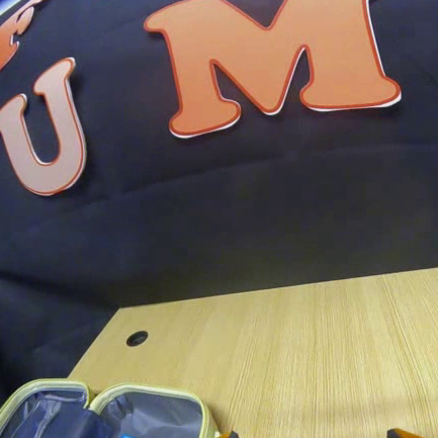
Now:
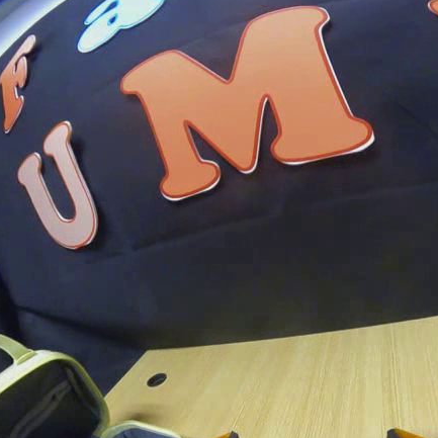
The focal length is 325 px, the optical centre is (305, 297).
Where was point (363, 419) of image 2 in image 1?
[379, 368]
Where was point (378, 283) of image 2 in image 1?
[379, 235]
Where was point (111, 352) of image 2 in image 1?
[79, 312]
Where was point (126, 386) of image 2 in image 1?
[102, 349]
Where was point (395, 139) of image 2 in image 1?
[416, 101]
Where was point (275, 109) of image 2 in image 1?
[311, 59]
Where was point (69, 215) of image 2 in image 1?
[50, 158]
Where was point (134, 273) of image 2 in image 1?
[118, 220]
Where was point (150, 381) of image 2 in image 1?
[129, 341]
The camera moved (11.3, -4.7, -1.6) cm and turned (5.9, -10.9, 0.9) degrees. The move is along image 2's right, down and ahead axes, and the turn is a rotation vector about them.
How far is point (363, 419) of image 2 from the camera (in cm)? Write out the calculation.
Match in image 1: (379, 368)
Lens distortion: too large to triangulate
Depth by eye ≈ 44.5 cm
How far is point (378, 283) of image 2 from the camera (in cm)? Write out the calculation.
Match in image 1: (379, 235)
Lens distortion: too large to triangulate
Depth by eye ≈ 56.7 cm
